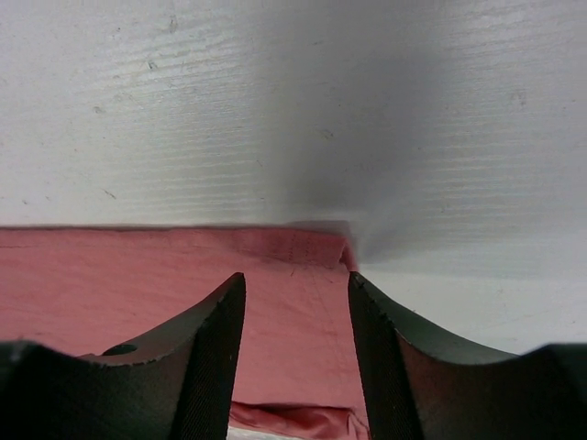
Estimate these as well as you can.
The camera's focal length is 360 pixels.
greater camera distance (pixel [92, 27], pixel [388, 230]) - pixel [388, 230]
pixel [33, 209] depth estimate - 154 mm
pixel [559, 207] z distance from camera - 116 mm
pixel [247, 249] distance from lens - 154 mm
